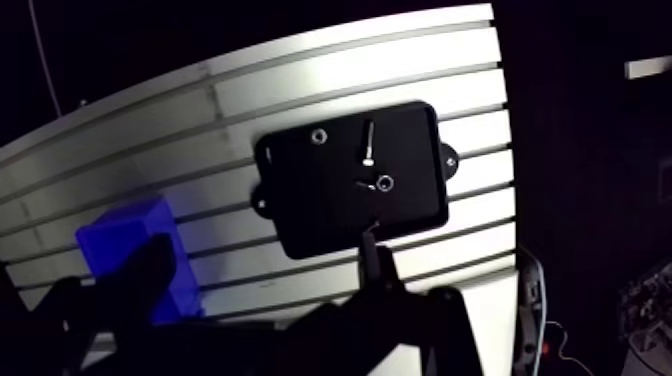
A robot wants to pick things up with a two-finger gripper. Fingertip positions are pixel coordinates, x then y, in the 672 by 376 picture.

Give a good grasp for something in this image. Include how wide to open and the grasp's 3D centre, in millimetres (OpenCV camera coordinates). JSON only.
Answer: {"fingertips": [[374, 167], [379, 195]], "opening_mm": 34, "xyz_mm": [51, -19, 437]}

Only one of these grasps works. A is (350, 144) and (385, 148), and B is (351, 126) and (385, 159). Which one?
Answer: A

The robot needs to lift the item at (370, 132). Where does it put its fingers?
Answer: [[351, 145], [385, 141]]

